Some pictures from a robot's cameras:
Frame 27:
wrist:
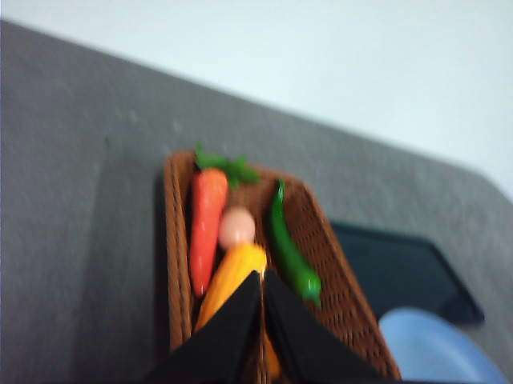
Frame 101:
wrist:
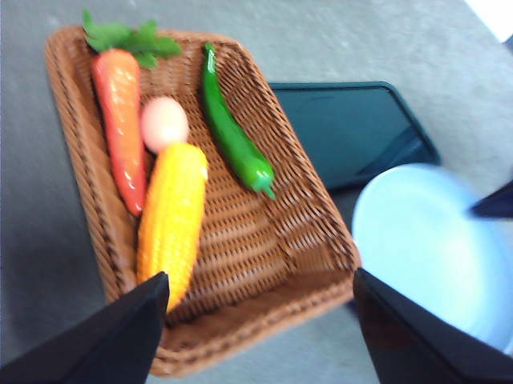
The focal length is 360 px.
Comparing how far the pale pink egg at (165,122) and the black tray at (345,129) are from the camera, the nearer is the pale pink egg.
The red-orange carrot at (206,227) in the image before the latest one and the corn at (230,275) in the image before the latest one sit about 6.6 centimeters from each other.
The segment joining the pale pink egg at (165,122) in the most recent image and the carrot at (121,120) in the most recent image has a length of 3.7 centimeters.
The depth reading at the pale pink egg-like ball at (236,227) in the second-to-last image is 39.3 centimeters.
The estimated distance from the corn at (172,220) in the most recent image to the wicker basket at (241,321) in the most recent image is 9.0 centimeters.
